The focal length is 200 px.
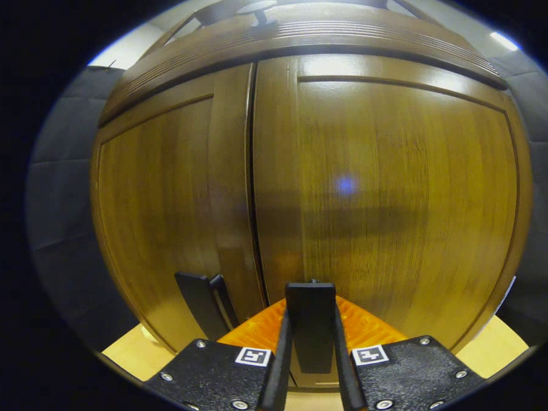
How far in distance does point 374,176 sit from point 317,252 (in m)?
0.08

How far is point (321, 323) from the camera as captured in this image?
0.348ft

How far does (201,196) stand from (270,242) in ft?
0.24

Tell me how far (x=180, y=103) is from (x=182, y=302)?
0.24 metres

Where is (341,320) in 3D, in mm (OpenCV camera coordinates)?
(38, 82, 95)

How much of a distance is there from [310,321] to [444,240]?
14.6cm

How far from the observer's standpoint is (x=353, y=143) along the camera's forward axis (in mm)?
132

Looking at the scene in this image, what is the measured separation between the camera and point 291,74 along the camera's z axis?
12.6 centimetres

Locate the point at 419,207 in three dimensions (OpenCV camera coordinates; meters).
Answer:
(0.119, 0.000, 0.128)

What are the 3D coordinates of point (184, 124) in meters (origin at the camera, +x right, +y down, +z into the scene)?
(-0.088, -0.085, 0.155)

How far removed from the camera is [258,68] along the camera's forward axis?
0.424 feet

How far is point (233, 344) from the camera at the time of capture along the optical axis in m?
0.07

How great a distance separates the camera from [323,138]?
136mm

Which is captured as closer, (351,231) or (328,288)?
(328,288)

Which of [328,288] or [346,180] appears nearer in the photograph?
[328,288]

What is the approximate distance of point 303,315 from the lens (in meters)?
0.11

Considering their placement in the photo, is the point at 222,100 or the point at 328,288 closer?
the point at 328,288

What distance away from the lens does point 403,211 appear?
0.13 m

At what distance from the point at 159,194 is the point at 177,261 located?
0.08m

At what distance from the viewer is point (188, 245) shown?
0.559 ft

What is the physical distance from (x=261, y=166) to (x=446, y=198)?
16.2cm
